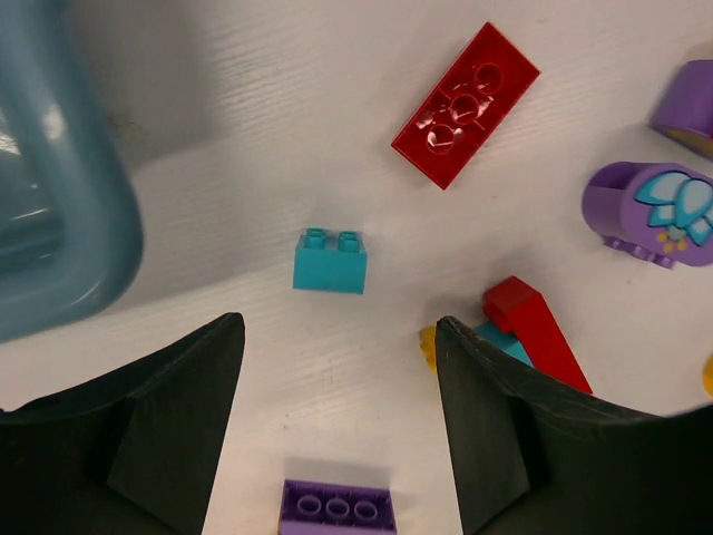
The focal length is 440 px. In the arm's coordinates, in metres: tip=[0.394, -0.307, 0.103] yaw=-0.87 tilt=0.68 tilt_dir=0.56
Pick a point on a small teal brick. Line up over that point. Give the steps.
Small teal brick: pixel (331, 262)
Where the gripper would land: (329, 291)
Offset right in the picture: about 0.002 m
Offset up in the picture: about 0.013 m
Picture right, in the arm's axes = (cos(yaw), sin(yaw)) = (cos(-0.87), sin(-0.87)) = (0.645, -0.764)
Picture up, in the arm's axes = (-sin(yaw), cos(yaw)) = (0.764, 0.645)
Move = offset right * picture right + offset up * picture up = 0.002 * (0.645, -0.764) + 0.013 * (0.764, 0.645) = (0.011, 0.007) m
Goal = tip + move = (0.394, -0.307) + (0.011, 0.007) = (0.405, -0.300) m
Distance to move = sqrt(0.011^2 + 0.007^2) = 0.013 m
Lined up already (within 0.02 m)? 0.013 < 0.02, so yes
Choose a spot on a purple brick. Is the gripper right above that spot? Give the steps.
Purple brick: pixel (335, 509)
Where the gripper would land: (329, 291)
Offset right in the picture: about 0.004 m
Offset up in the picture: about -0.132 m
Picture right, in the arm's axes = (cos(yaw), sin(yaw)) = (cos(-0.87), sin(-0.87)) = (0.645, -0.764)
Picture up, in the arm's axes = (-sin(yaw), cos(yaw)) = (0.764, 0.645)
Move = offset right * picture right + offset up * picture up = 0.004 * (0.645, -0.764) + (-0.132) * (0.764, 0.645) = (-0.098, -0.088) m
Goal = tip + move = (0.394, -0.307) + (-0.098, -0.088) = (0.296, -0.395) m
Distance to move = sqrt((-0.098)^2 + (-0.088)^2) = 0.132 m
Lined up (within 0.02 m)? 0.132 >= 0.02, so no
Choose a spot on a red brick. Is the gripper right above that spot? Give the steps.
Red brick: pixel (467, 106)
Where the gripper would land: (329, 291)
Offset right in the picture: about 0.060 m
Offset up in the picture: about 0.079 m
Picture right, in the arm's axes = (cos(yaw), sin(yaw)) = (cos(-0.87), sin(-0.87)) = (0.645, -0.764)
Picture up, in the arm's axes = (-sin(yaw), cos(yaw)) = (0.764, 0.645)
Move = offset right * picture right + offset up * picture up = 0.060 * (0.645, -0.764) + 0.079 * (0.764, 0.645) = (0.099, 0.005) m
Goal = tip + move = (0.394, -0.307) + (0.099, 0.005) = (0.493, -0.302) m
Distance to move = sqrt(0.099^2 + 0.005^2) = 0.099 m
Lined up (within 0.02 m)? 0.099 >= 0.02, so no
